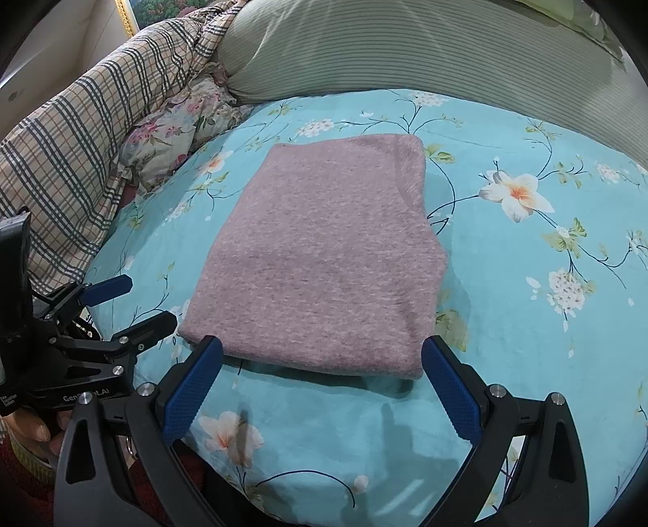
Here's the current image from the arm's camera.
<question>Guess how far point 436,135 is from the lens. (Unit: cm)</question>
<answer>33.9 cm from the camera.</answer>
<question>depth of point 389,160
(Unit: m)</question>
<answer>Close to 0.277 m.</answer>
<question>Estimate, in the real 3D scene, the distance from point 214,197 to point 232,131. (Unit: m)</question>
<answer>Estimated: 0.301 m.</answer>
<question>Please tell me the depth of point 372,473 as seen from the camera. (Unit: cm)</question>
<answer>Looks like 13.0 cm.</answer>
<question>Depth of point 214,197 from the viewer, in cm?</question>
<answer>Close to 39.9 cm.</answer>
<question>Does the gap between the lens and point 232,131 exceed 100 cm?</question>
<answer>no</answer>
